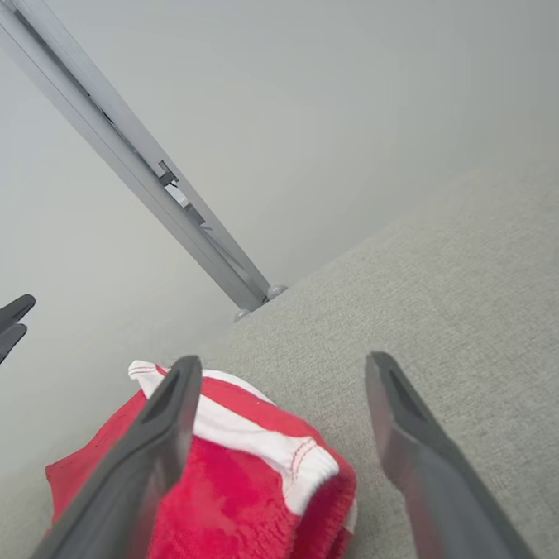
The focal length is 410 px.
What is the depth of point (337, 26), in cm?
49.0
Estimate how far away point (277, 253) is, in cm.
65.2
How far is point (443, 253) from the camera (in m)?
0.276
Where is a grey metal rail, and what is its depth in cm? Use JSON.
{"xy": [136, 157], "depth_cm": 56.9}
